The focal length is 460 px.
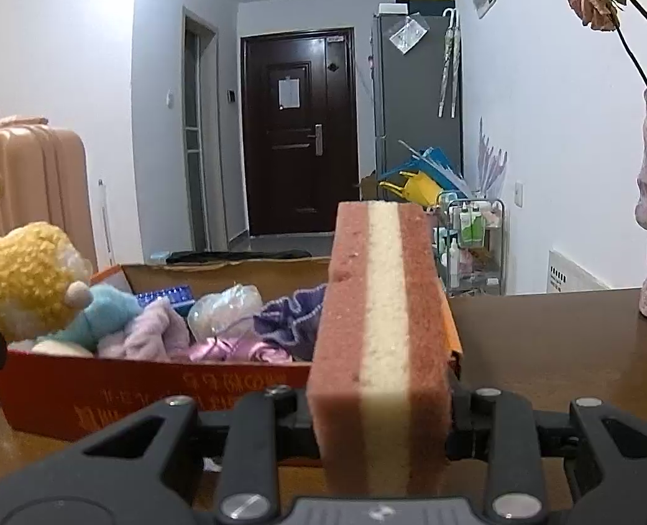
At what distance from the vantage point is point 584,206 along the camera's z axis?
105.8 centimetres

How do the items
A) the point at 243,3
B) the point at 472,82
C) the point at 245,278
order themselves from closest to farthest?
the point at 245,278 → the point at 472,82 → the point at 243,3

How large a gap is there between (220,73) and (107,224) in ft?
6.54

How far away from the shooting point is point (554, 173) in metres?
1.27

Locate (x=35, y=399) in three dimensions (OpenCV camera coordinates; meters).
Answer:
(-0.201, 0.091, 0.262)

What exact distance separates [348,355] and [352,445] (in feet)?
0.06

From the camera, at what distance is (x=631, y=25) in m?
0.71

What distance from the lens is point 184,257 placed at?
1.28m

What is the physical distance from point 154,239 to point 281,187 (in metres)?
2.05

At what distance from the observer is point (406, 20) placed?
8.538 ft

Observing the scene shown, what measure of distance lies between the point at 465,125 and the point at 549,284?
1.62 meters

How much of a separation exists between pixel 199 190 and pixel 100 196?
117.5 cm

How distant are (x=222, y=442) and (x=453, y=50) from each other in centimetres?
297.0

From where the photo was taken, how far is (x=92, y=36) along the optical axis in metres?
2.36

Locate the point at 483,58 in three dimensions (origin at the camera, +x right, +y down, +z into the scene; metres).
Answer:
(0.760, -1.009, 2.013)

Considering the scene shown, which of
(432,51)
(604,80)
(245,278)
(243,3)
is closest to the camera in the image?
(245,278)

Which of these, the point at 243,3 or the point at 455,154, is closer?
the point at 455,154

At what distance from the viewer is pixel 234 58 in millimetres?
4316

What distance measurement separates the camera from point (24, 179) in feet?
1.33

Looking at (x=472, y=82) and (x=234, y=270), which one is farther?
(x=472, y=82)

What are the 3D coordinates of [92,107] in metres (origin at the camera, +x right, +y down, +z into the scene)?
(-1.440, -0.931, 2.470)

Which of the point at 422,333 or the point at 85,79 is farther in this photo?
the point at 85,79

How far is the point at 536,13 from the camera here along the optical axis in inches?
48.73
